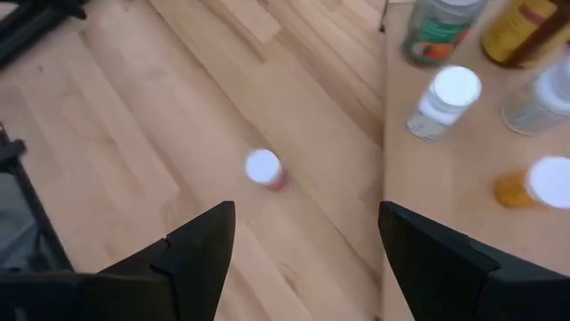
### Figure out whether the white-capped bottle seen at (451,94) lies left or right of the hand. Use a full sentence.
Relative to my fingers, the white-capped bottle seen at (451,94) is on my right.

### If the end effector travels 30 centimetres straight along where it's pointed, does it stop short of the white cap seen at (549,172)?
no

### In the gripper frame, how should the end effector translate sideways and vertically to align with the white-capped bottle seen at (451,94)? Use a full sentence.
The in-plane displacement from the gripper axis to the white-capped bottle seen at (451,94) amounts to 14.1 centimetres to the right and 2.4 centimetres up.

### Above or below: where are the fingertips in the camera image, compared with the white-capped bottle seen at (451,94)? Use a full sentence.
The fingertips appear below the white-capped bottle seen at (451,94) in the camera image.

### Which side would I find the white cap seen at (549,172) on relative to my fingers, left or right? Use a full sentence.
Aligning the TCP with the white cap seen at (549,172) requires a shift to the right.

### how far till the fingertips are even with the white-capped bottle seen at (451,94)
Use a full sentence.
Measured along the approach axis, the fingertips are short of the white-capped bottle seen at (451,94) by 16.7 centimetres.

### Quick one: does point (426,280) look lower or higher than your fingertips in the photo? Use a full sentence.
In the photo, point (426,280) appears lower than the fingertips.

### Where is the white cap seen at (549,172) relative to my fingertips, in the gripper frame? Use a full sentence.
The TCP reaches the white cap seen at (549,172) after a tool-frame translation of 21.8 centimetres to the right, 3.8 centimetres down and 13.1 centimetres forward.

